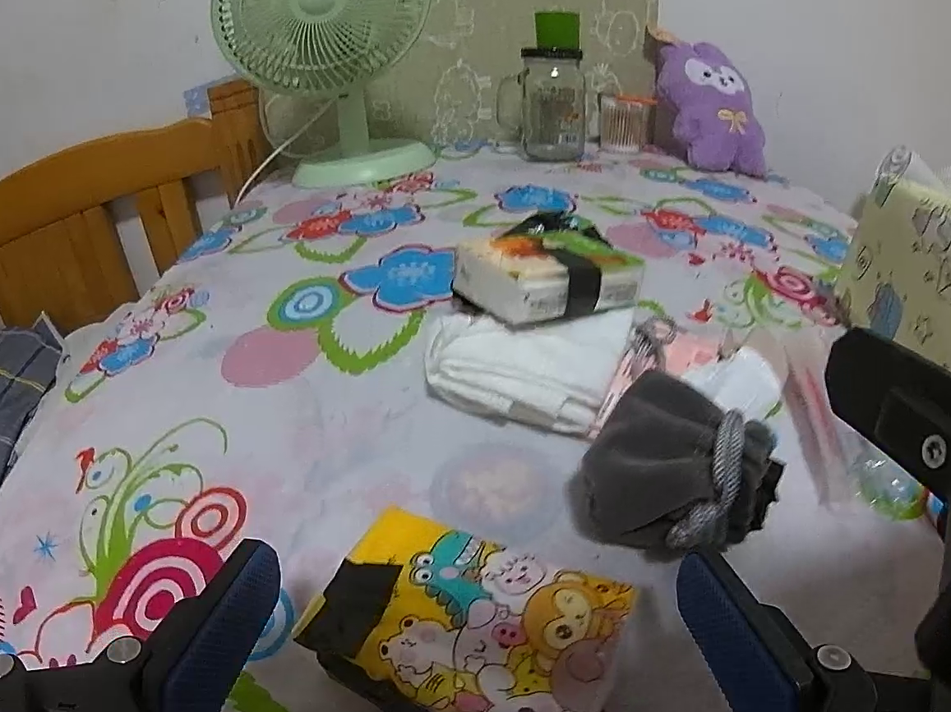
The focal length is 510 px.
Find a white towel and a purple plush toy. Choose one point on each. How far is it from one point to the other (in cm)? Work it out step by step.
White towel: at (545, 375), depth ≈ 18.6 cm
Purple plush toy: at (718, 130), depth ≈ 51.1 cm
Offset across the image ≈ 42.9 cm
Depth offset = 51.1 − 18.6 = 32.5 cm
Total distance = √(offset across the image² + depth offset²) = √(42.9² + 32.5²) = 53.8 cm
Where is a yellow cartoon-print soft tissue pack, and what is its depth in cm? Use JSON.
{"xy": [491, 646], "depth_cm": 10.4}
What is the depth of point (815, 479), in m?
0.167
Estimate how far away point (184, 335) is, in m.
0.271
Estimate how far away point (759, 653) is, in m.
0.070
